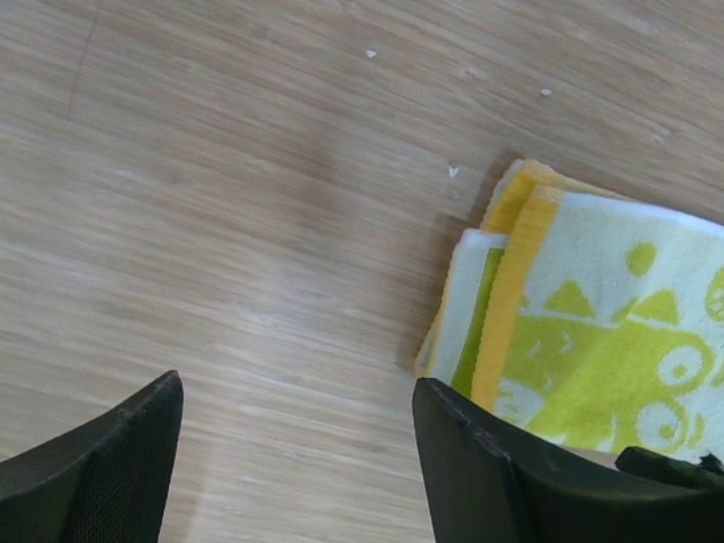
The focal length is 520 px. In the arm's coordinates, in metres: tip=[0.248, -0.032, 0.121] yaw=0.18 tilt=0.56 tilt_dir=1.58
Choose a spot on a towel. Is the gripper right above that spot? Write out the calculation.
Towel: pixel (610, 336)
Spot straight below the gripper: (281, 286)
Offset right in the picture ≈ 0.156 m
Offset up in the picture ≈ -0.021 m
Picture right, in the arm's axes = (cos(yaw), sin(yaw)) = (cos(0.18), sin(0.18)) = (0.984, 0.179)
Picture up, in the arm's axes = (-sin(yaw), cos(yaw)) = (-0.179, 0.984)
Move = offset right × picture right + offset up × picture up = 0.156 × (0.984, 0.179) + (-0.021) × (-0.179, 0.984) = (0.157, 0.007) m
Target = tip + move = (0.248, -0.032) + (0.157, 0.007) = (0.405, -0.025) m
Length of the move = √(0.157² + 0.007²) = 0.157 m
Lined up (within 0.02 m)? 0.157 ≥ 0.02, so no
